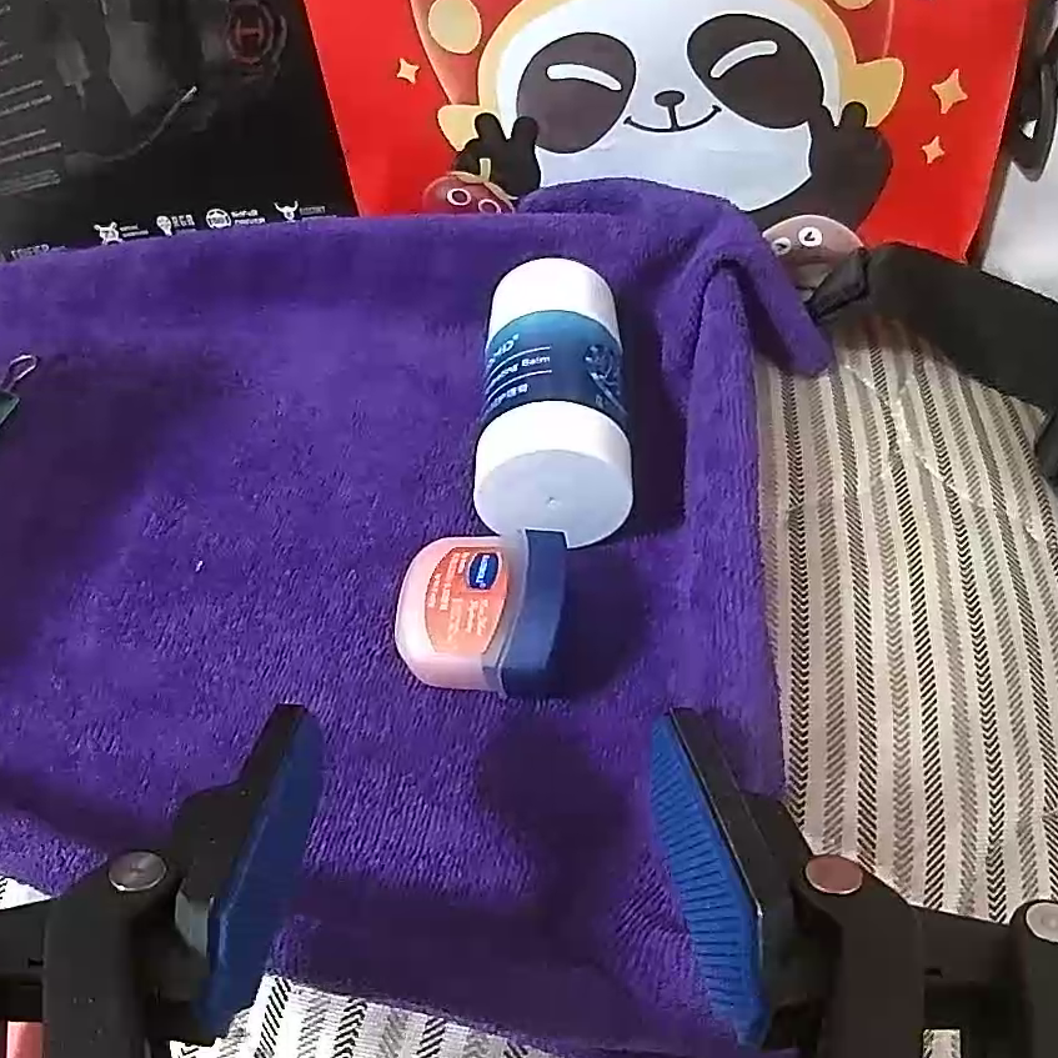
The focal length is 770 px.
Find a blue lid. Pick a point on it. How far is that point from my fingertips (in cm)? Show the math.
Where the fingertips would meet: at (491, 738), depth ≈ 12.9 cm
Blue lid: at (535, 635), depth ≈ 14.9 cm
Ahead = object depth - fingertip depth = 14.9 - 12.9 = 2.0 cm
Right of the fingertips ≈ 0.9 cm
Down from the fingertips ≈ -1.5 cm
Distance = sqrt(ahead^2 + right^2 + down^2) = sqrt(2.0^2 + 0.9^2 + (-1.5)^2) = 2.7 cm
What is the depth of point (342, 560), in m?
0.190
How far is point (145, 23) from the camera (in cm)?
22.4
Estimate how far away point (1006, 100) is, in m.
0.171
